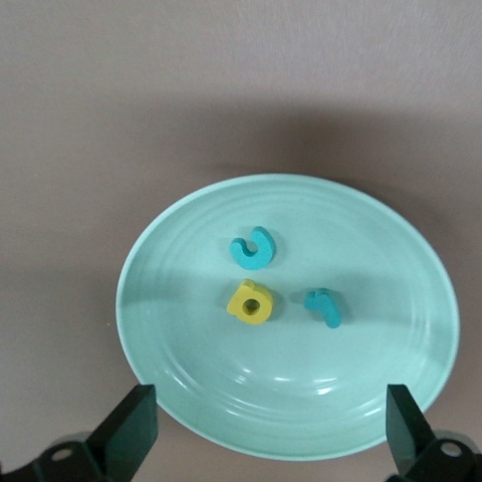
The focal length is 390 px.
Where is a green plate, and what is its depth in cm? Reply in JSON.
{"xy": [288, 387], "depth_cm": 26.5}
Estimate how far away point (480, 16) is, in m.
0.178
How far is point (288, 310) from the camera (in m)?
0.242
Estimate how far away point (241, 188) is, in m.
0.199
